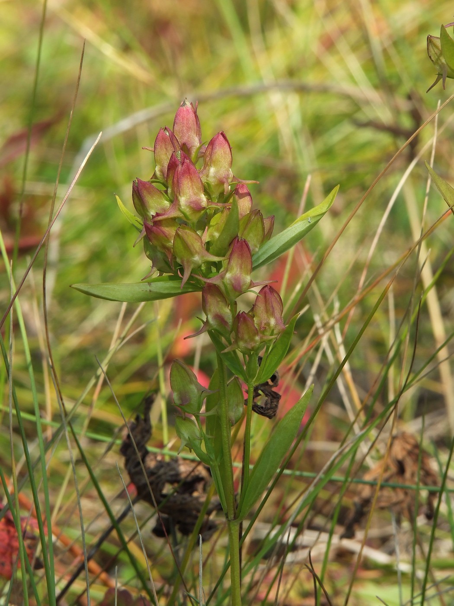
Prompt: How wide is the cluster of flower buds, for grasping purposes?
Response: about 0.03 m

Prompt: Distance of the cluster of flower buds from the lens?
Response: about 0.21 m

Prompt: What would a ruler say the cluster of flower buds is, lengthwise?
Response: about 0.05 m

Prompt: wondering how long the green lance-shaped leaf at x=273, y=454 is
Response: about 0.04 m

